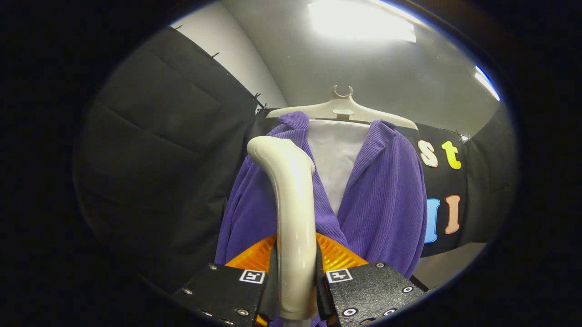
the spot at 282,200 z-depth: 0.125 m
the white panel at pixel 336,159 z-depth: 0.250 m
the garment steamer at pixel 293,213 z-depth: 0.117 m
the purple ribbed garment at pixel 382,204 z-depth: 0.184 m
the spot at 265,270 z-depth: 0.076 m
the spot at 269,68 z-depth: 1.893 m
